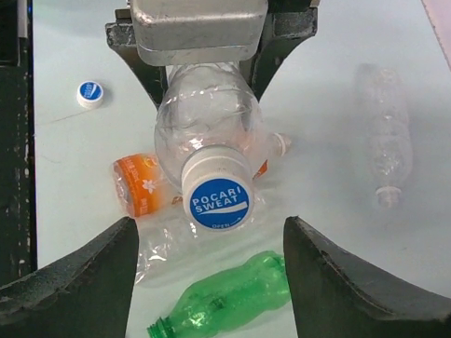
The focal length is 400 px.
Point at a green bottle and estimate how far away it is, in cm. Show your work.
Pixel: (225, 300)
Edge pixels: (207, 277), (231, 330)
Span in pixels = sqrt((231 - 207)^2 + (330 - 277)^2) = 58 px
Physical span: about 5.7 cm
Distance = focal length * physical span / span in pixels = 400 * 5.7 / 58 = 39.3 cm
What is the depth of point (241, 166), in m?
0.17
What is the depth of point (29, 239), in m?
0.41
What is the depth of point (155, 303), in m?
0.42
